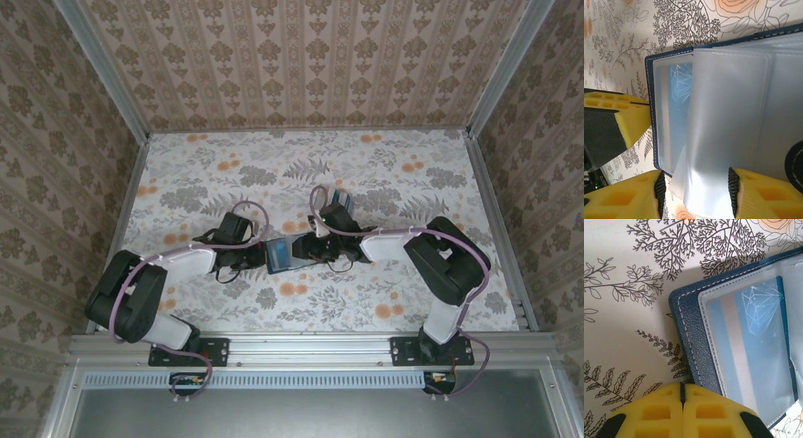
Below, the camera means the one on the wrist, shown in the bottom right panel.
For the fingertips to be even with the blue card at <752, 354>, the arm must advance 0.014 m.
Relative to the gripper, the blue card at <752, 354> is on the right.
